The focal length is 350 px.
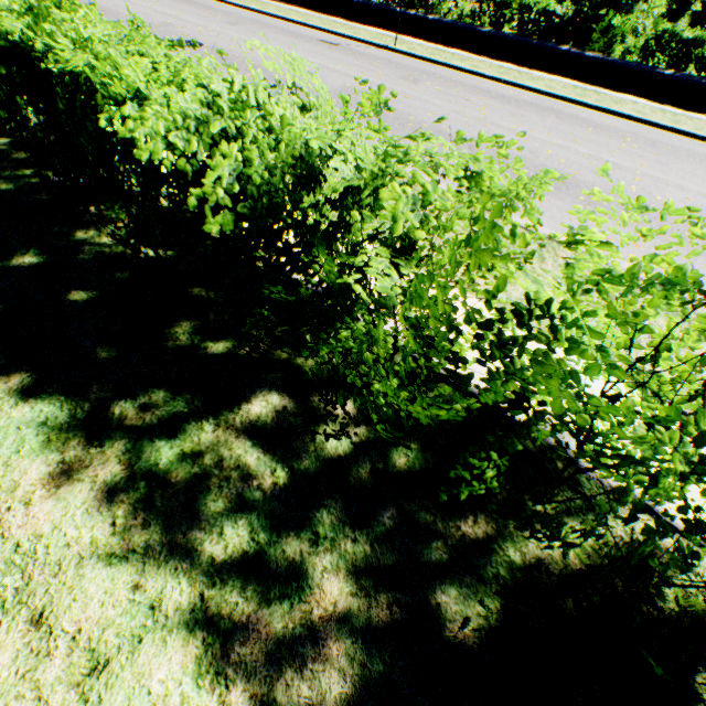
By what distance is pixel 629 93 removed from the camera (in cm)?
1204

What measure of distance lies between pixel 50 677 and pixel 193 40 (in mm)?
4229

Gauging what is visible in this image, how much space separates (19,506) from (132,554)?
0.77m

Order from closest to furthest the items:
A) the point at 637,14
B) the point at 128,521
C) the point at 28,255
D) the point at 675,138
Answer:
the point at 128,521, the point at 28,255, the point at 675,138, the point at 637,14

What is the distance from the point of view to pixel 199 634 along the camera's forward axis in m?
1.80

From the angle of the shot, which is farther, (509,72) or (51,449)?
(509,72)

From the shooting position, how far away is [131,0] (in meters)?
14.1

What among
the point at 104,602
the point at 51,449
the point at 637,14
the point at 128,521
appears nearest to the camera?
the point at 104,602

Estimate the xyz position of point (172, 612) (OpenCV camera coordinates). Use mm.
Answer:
(-943, 1358, 1846)

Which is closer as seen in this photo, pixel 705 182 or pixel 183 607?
pixel 183 607

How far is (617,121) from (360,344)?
40.2 feet

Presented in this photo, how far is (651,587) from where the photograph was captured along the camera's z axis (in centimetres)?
216

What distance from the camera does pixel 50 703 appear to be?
1.59 metres

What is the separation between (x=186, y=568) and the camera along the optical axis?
77.9 inches

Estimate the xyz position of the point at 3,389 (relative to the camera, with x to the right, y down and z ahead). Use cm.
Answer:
(-254, 27, 256)

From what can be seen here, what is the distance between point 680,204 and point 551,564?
7270 millimetres

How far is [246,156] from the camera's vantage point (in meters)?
1.69

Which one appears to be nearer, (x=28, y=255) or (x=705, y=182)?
(x=28, y=255)

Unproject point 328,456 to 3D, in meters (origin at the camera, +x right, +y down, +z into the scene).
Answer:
(-0.18, 0.73, 2.50)

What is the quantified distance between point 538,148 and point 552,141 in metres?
0.75

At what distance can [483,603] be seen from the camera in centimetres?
199

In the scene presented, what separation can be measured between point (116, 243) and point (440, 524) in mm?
3883

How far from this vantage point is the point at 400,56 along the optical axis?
12.6 m
